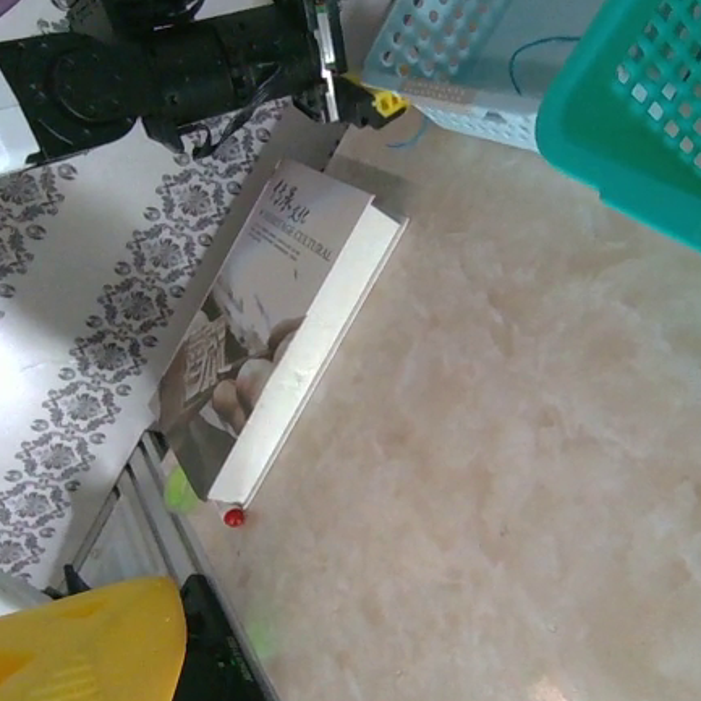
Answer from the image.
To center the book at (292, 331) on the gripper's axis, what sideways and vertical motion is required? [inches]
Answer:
4.5 to the left / 4.4 down
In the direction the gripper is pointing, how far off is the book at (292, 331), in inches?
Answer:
14.9
